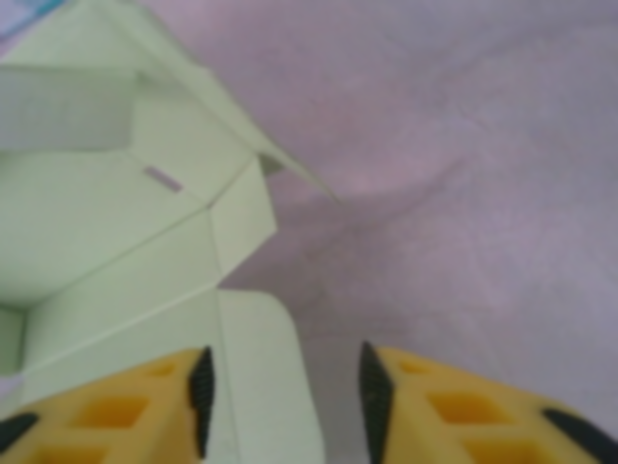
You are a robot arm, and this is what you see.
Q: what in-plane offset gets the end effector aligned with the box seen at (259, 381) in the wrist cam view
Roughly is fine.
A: 0 inches to the left, 2 inches down
